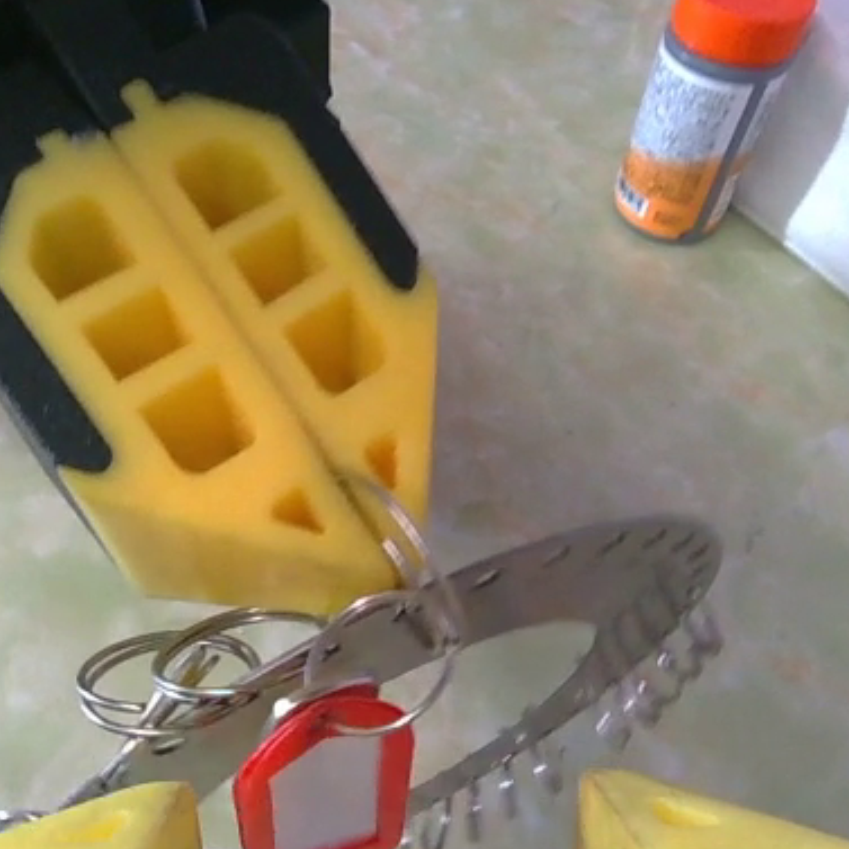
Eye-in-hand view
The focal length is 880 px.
Looking at the orange-capped bottle seen at (715,100), you'd find the gripper off to the left in this shot.
Vertical direction in the photo, the orange-capped bottle seen at (715,100) to the red tag seen at (320,791): down.
The red tag seen at (320,791), compared to the orange-capped bottle seen at (715,100), appears on the left side in the image.
versus the orange-capped bottle seen at (715,100), the red tag seen at (320,791) in camera depth: closer
